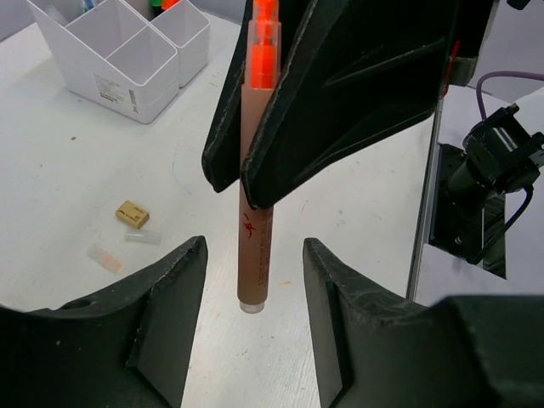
Along the gripper's pointing direction, how far is the fingertip plane from the marker at column 263, row 37?
0.8 cm
